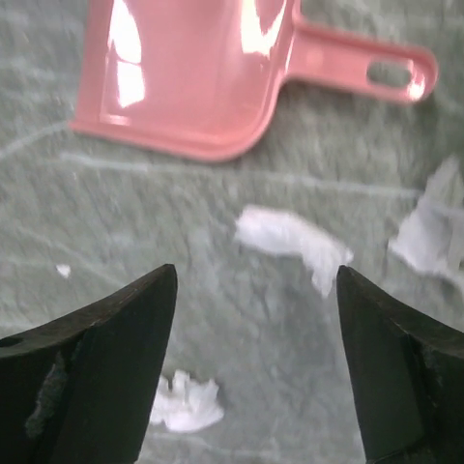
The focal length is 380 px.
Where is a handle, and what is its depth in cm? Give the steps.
Pixel: (331, 58)
Endpoints: (291, 47), (437, 79)
Size in the image = √((437 - 291)² + (79 - 47)²) = 149 px
True size ≈ 8.0 cm
Distance = focal length × true size / size in the image = 380 × 8.0 / 149 = 20.4 cm
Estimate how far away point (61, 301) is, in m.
0.275
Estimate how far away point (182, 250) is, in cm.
26.6
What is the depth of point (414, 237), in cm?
26.2
